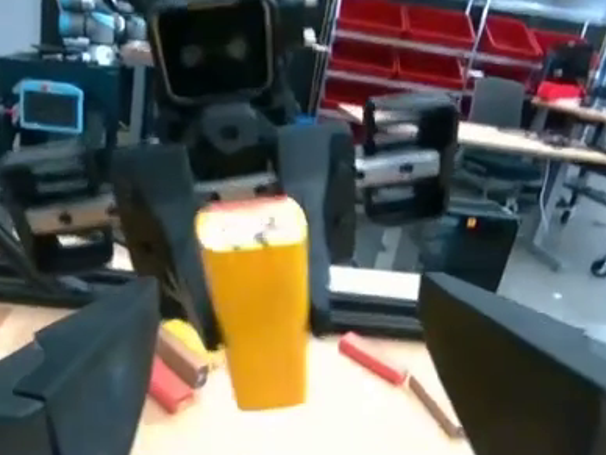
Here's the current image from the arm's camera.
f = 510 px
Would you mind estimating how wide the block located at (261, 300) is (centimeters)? 2
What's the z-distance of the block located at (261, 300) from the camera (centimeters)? 12
